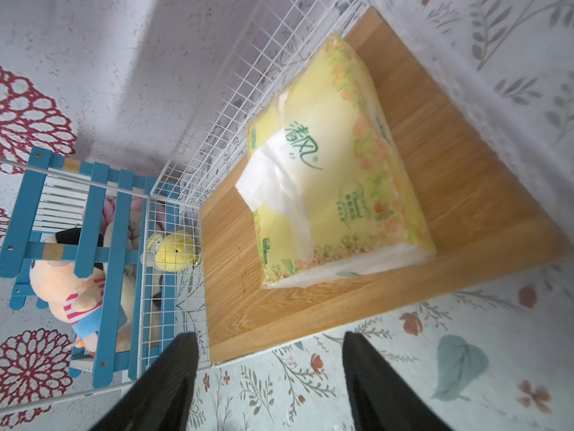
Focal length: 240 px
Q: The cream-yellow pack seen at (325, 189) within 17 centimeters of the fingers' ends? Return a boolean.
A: True
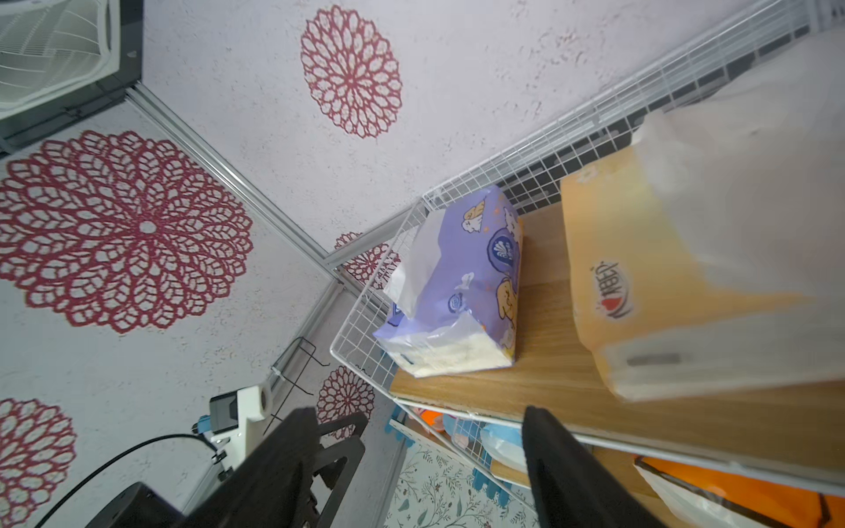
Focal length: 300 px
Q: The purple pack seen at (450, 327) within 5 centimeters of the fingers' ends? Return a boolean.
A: False
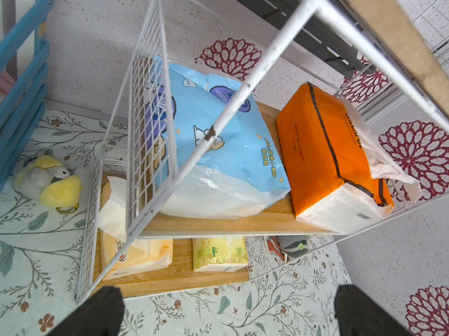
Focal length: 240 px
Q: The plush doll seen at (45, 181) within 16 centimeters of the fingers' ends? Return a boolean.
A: False
